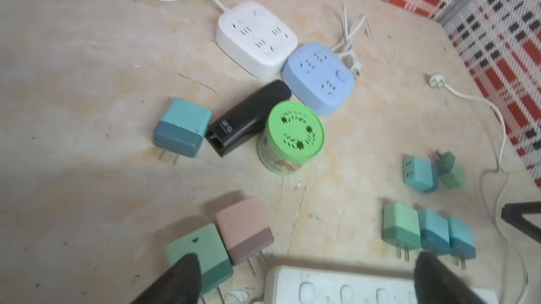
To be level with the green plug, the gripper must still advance 0.079 m.
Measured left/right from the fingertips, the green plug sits 0.087 m to the left.
